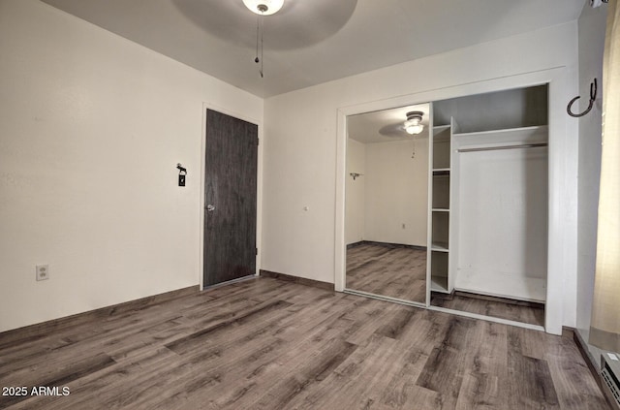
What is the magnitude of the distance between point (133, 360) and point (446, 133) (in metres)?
3.76

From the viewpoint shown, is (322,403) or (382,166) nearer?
(322,403)

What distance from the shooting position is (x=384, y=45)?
2.84 metres

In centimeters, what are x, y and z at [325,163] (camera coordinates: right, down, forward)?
(21, -54, 375)

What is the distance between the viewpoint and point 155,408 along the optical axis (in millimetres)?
1509

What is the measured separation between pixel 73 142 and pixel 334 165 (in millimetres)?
2625

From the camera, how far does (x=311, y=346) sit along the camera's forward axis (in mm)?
2189

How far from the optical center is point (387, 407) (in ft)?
5.05

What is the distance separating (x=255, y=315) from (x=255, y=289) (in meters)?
0.87

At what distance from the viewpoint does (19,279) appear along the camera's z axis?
2217 millimetres

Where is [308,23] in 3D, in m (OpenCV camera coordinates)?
(-0.01, -1.56, 2.49)

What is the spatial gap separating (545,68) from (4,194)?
444cm

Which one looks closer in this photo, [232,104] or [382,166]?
[232,104]

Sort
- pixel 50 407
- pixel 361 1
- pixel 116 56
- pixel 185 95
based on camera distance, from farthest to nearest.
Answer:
pixel 185 95
pixel 116 56
pixel 361 1
pixel 50 407

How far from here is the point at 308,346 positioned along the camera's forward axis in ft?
7.18

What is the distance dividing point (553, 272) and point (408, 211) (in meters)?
2.07

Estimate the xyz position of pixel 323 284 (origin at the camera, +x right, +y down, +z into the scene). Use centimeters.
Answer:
(17, 102, 371)

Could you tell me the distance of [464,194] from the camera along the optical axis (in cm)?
358

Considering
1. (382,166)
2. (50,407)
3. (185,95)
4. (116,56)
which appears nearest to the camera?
(50,407)

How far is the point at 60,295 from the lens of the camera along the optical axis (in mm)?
2410

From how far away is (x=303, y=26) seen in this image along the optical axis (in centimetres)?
254

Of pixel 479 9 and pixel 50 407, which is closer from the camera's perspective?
pixel 50 407

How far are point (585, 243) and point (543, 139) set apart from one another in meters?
1.33
